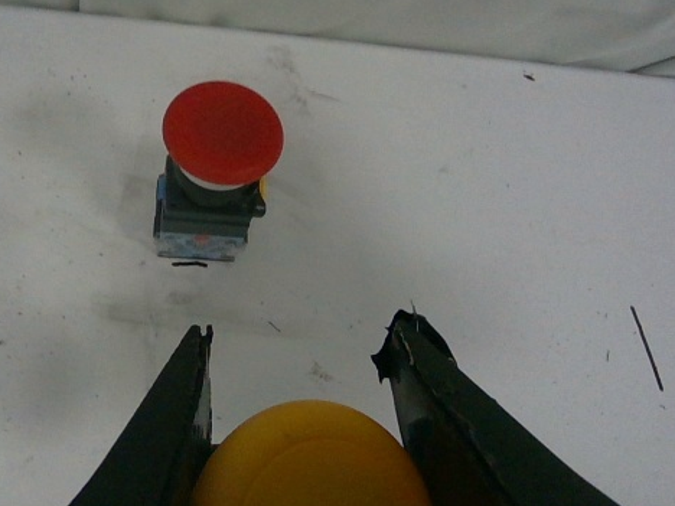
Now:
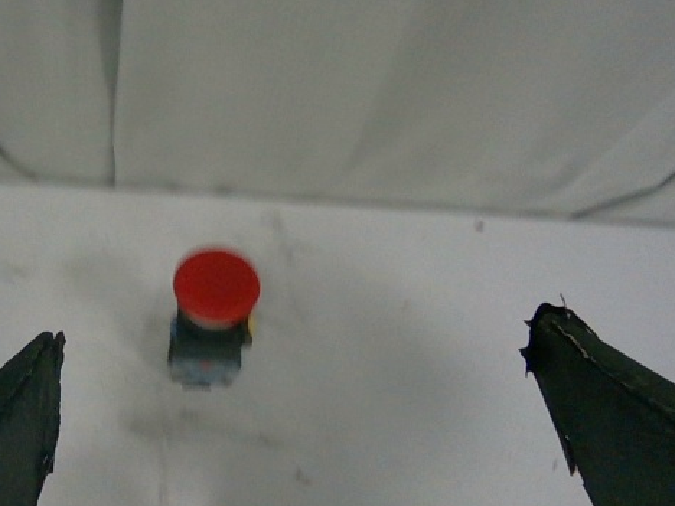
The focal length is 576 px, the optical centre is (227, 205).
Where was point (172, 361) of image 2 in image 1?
[159, 232]
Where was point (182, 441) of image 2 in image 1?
[173, 331]
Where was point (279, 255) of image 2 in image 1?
[290, 105]
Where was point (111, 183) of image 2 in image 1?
[74, 10]
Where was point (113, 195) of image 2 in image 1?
[77, 24]
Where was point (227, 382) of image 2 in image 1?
[228, 259]
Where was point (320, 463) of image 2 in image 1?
[341, 355]
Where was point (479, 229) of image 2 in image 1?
[530, 81]
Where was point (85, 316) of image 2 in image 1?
[46, 176]
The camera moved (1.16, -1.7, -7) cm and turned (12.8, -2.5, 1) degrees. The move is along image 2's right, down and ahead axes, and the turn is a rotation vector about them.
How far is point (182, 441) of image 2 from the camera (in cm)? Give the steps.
In image 1: (173, 331)
Lens distortion: small
Without the rotation = (173, 331) rotated by (-12.8, 2.5, -1) degrees = (199, 475)
Shift in y = 475 − 441 = 34 px
Pixels from centre = 475 − 205 = 270 px
Depth = (focal length × move down − pixels from centre × move ahead) ÷ shift = (576 × (-1.7) − 270 × (-7)) ÷ 34 = (-979.2 − (-1890)) ÷ 34 = 910.8 ÷ 34 = 26.8 cm
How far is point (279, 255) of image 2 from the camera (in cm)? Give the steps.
In image 1: (290, 105)
Lens distortion: small
Without the rotation = (290, 105) rotated by (-12.8, 2.5, -1) degrees = (314, 233)
Shift in x = 314 − 279 = 35 px
Pixels from centre = 314 − 227 = 87 px
Depth = (focal length × move right − pixels from centre × move ahead) ÷ shift = (576 × 1.16 − 87 × (-7)) ÷ 35 = (668.16 − (-609)) ÷ 35 = 1277.16 ÷ 35 = 36.5 cm
